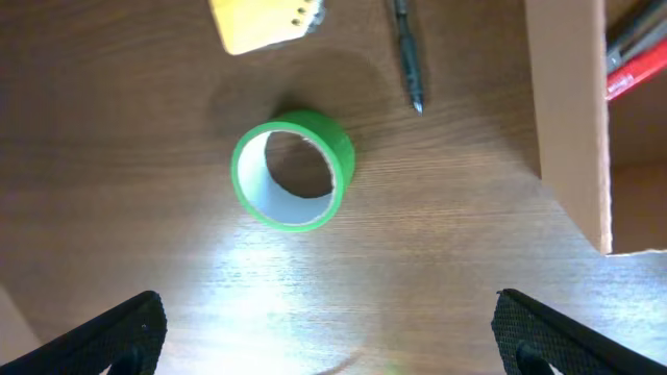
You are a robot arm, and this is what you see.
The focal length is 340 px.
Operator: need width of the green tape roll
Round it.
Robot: 0.09 metres
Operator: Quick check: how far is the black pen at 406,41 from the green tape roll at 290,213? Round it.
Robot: 0.16 metres
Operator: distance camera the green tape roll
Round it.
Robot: 0.29 metres
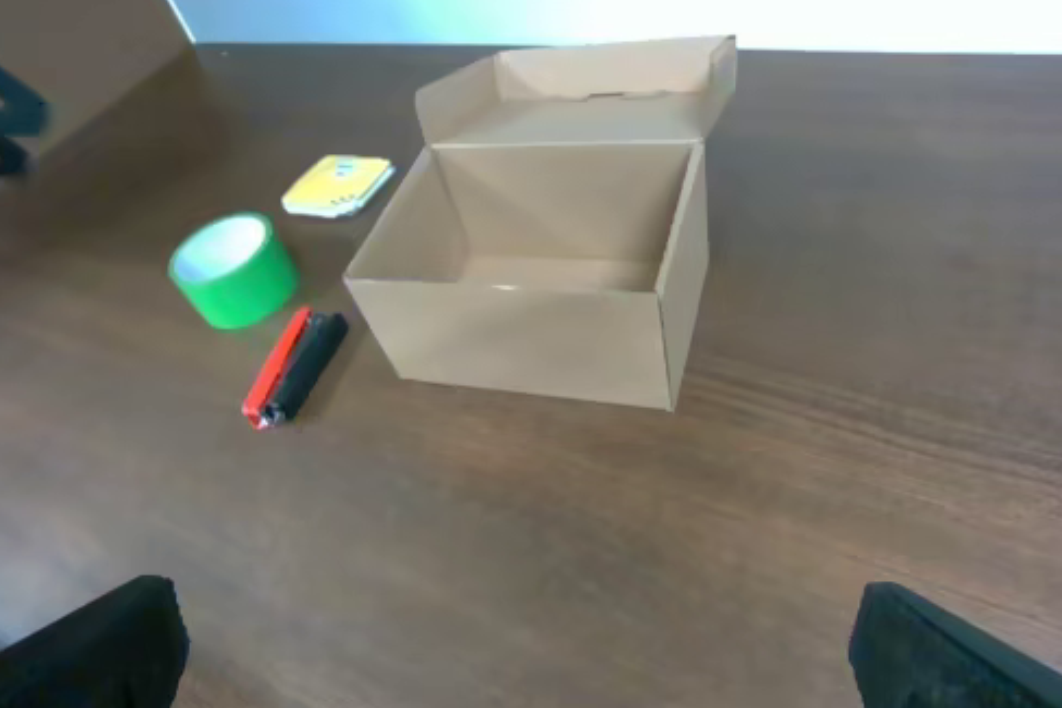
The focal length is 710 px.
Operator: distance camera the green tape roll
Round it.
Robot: 0.55 metres
